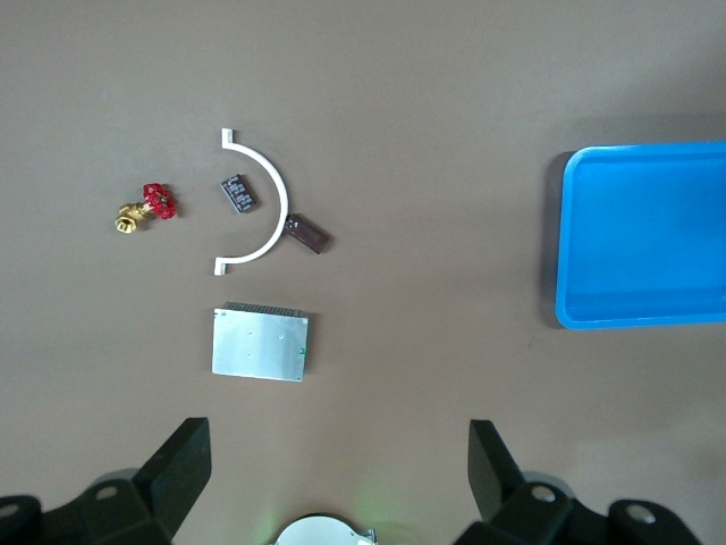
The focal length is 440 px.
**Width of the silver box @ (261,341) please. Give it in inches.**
~5 in.

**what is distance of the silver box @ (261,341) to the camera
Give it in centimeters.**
~62 cm.

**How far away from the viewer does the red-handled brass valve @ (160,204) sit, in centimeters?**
~57 cm.

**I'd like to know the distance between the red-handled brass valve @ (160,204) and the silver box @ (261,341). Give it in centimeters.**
~23 cm.

